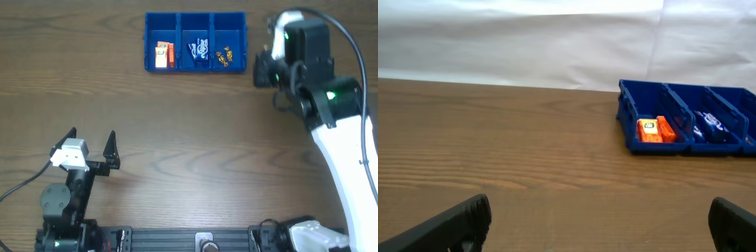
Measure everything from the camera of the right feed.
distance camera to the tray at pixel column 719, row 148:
392 mm
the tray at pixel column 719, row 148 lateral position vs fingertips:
right by 199 mm
